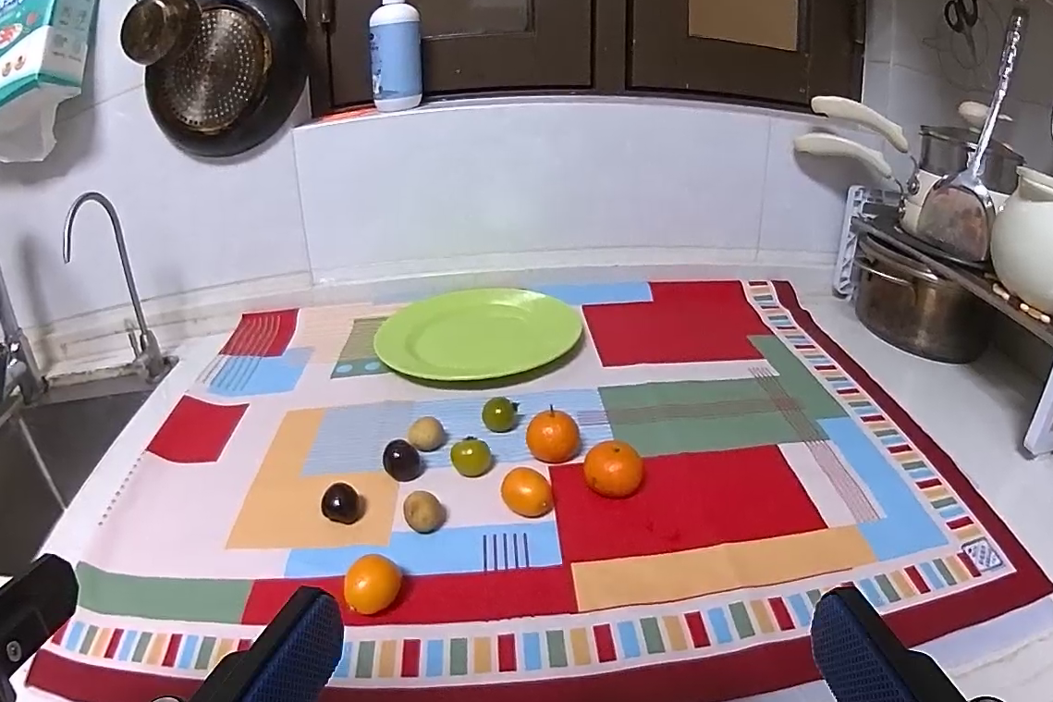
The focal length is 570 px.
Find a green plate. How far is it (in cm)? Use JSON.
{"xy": [464, 333], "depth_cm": 60.8}
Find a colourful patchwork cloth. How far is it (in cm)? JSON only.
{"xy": [788, 484], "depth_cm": 41.0}
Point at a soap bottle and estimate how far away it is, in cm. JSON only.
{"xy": [397, 20], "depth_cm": 50.1}
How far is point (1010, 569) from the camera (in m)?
0.320
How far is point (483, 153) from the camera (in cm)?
60.6
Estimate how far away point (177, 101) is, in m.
0.455
